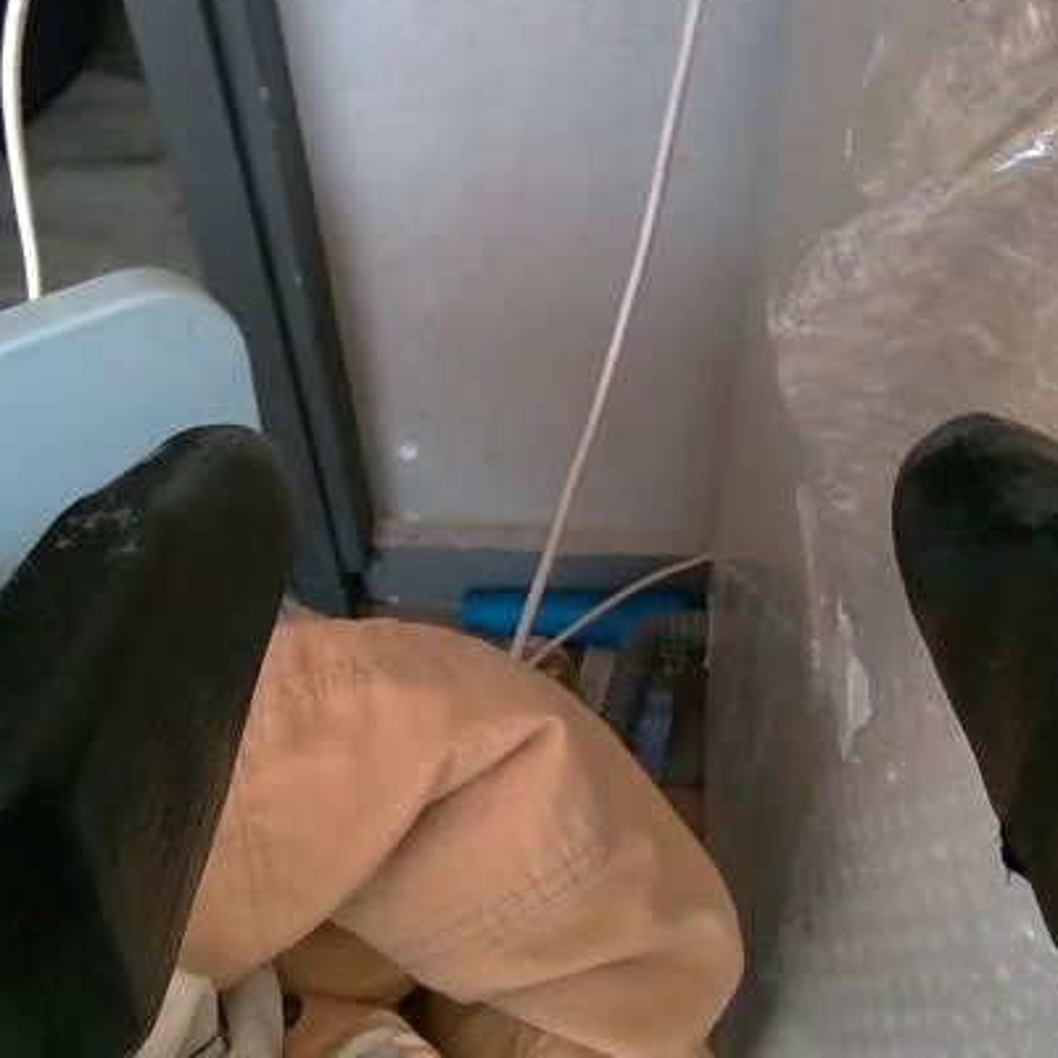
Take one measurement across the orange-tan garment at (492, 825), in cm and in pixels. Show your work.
Real span ≈ 7.6 cm
Edges: (453, 998), (527, 674)
Span in pixels = sqrt((527 - 453)^2 + (998 - 674)^2) = 332 px
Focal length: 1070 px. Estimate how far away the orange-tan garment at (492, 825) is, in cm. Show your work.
Distance = focal length * real span / span in pixels = 1070 * 7.6 / 332 = 24.5 cm
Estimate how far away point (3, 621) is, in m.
0.064
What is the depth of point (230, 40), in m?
0.690
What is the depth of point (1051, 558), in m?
0.073
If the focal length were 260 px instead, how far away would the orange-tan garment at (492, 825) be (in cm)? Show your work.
Distance = focal length * real span / span in pixels = 260 * 7.6 / 332 = 6.0 cm
